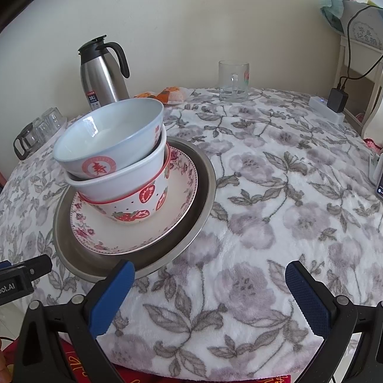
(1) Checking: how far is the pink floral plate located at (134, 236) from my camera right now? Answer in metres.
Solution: Close to 0.197 metres.
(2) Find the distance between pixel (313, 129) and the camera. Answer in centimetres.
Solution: 33.9 centimetres.
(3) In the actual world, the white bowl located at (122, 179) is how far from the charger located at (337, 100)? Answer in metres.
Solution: Roughly 0.526 metres in a straight line.
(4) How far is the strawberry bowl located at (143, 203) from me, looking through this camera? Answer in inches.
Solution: It's about 6.8 inches away.
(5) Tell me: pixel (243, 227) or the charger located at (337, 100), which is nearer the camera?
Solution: The closer one is pixel (243, 227).
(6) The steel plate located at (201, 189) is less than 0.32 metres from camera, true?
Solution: Yes
